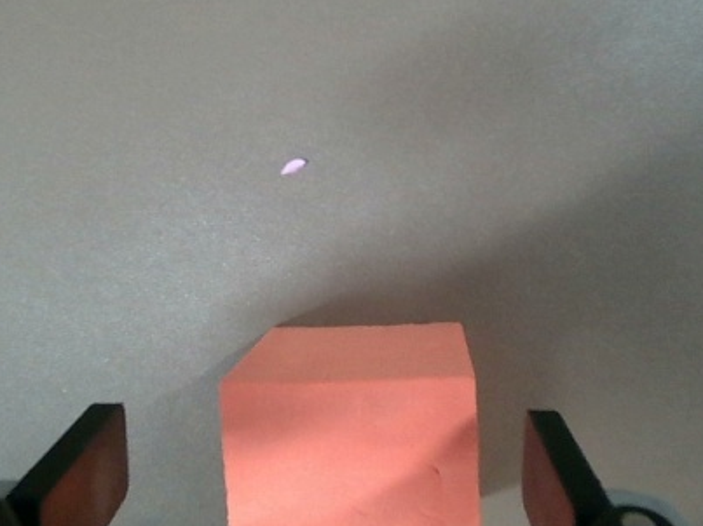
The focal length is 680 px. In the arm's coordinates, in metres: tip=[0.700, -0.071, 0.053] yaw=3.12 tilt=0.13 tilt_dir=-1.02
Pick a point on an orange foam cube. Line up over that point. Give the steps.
Orange foam cube: at (348, 450)
Spot straight below the gripper: (325, 443)
Gap right in the image ≈ 0.005 m
Gap up in the image ≈ -0.002 m
Image right, in the arm's axes = (cos(yaw), sin(yaw)) = (cos(3.12), sin(3.12)) = (-1.000, 0.022)
Image up, in the arm's axes = (-sin(yaw), cos(yaw)) = (-0.022, -1.000)
Move = gap right × image right + gap up × image up = 0.005 × (-1.000, 0.022) + (-0.002) × (-0.022, -1.000) = (-0.005, 0.002) m
New position = tip + move = (0.700, -0.071) + (-0.005, 0.002) = (0.695, -0.069) m
Distance to move = √((-0.005)² + 0.002²) = 0.005 m
Lined up already (within 0.02 m)? 0.005 < 0.02, so yes
